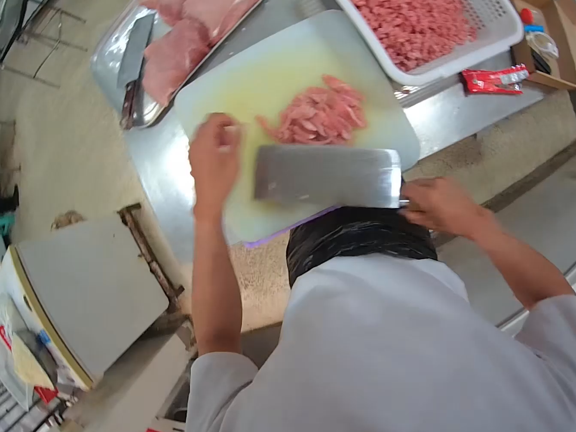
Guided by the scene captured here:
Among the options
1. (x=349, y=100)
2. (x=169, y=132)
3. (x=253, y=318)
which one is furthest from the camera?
(x=253, y=318)

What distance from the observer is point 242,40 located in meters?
0.460

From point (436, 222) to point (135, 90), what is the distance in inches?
25.84

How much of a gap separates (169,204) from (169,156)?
0.111 metres

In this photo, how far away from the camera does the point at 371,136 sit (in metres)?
0.434

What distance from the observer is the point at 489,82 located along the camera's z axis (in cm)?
38.2

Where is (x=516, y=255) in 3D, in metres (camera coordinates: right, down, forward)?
(0.326, 0.067, 0.271)

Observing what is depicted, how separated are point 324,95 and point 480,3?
41.7cm

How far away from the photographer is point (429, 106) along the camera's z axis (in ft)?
1.412

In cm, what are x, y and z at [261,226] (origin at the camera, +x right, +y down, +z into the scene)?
(-5.2, 2.1, 52.0)

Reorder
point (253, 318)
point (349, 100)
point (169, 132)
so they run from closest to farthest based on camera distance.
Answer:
point (349, 100) < point (169, 132) < point (253, 318)

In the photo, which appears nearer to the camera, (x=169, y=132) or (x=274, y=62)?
(x=274, y=62)

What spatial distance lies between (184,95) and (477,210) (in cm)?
57.8

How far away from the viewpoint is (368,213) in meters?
0.591

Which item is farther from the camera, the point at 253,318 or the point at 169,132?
the point at 253,318

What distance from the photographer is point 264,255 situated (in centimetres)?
154.5

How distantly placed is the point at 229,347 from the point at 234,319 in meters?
0.056

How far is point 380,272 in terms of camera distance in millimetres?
312

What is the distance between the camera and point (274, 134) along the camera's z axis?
1.492ft

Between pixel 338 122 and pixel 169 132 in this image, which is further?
pixel 169 132

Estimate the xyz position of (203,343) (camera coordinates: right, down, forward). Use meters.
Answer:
(-0.139, 0.211, 0.381)

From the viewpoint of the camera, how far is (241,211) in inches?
20.40

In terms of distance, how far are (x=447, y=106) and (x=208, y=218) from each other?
49.0 centimetres
